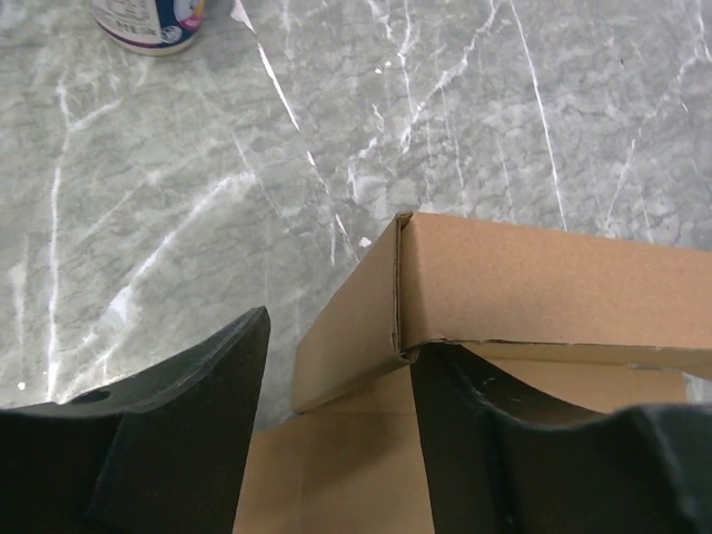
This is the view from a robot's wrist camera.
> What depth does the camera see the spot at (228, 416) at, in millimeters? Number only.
106
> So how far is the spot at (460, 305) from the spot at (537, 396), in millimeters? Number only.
22
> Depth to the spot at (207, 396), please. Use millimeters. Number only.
90
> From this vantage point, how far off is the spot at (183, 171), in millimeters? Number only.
220
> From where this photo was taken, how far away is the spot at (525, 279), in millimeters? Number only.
92
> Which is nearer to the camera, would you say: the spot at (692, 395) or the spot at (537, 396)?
spot at (537, 396)
